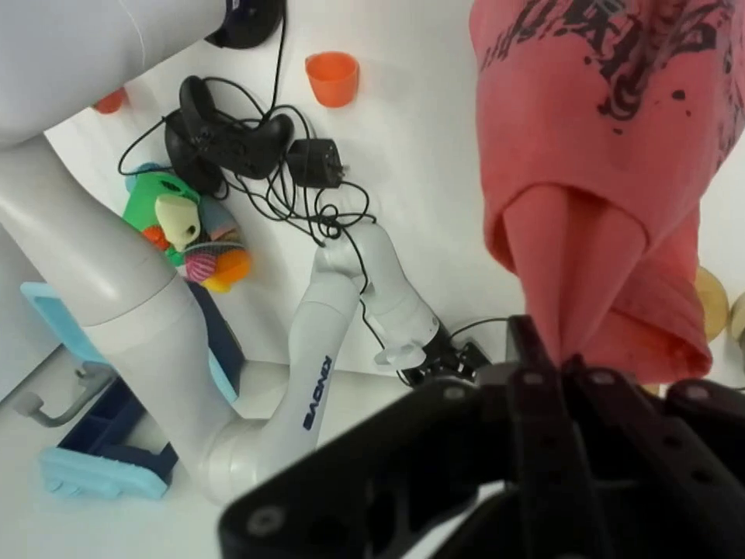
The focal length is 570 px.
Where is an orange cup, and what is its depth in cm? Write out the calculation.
Position in the image: (333, 67)
Endpoints: (332, 51), (332, 107)
Apparent span = 107 − 51 = 56 px
Actual span ≈ 6.1 cm
Depth = focal length × actual span / apparent span = 570 × 6.1 / 56 = 62.1 cm
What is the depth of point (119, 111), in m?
0.842
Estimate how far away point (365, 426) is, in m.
0.110
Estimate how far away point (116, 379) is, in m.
1.184
